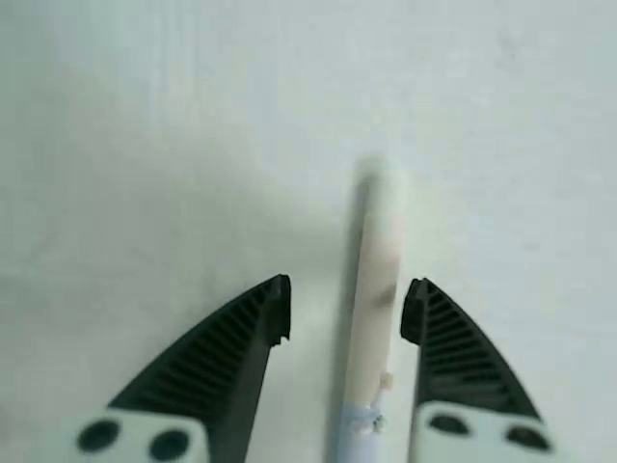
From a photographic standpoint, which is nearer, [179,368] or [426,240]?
[179,368]

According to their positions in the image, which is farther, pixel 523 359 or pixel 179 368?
pixel 523 359

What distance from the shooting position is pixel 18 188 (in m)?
0.125

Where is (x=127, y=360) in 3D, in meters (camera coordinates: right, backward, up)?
(-0.054, -0.136, -0.041)

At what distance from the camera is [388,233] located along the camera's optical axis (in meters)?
0.141

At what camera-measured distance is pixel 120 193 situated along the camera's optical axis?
13.2cm

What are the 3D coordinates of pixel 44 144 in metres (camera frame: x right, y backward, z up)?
(-0.073, -0.123, 0.023)

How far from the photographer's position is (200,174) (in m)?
0.130

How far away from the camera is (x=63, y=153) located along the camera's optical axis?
12.5 cm

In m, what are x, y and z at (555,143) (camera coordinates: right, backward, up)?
(0.082, -0.144, 0.027)

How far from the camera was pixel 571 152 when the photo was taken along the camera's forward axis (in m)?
0.149

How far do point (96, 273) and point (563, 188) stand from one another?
152 millimetres

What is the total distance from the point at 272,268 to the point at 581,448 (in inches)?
5.33

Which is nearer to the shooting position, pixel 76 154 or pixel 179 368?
pixel 179 368

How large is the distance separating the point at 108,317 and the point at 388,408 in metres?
0.097

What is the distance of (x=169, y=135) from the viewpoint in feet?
0.419

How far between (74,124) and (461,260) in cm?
12.5

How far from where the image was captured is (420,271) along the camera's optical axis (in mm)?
145

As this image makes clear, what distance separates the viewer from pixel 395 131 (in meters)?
0.136

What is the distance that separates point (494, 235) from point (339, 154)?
58 mm

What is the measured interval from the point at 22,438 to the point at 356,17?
164 mm
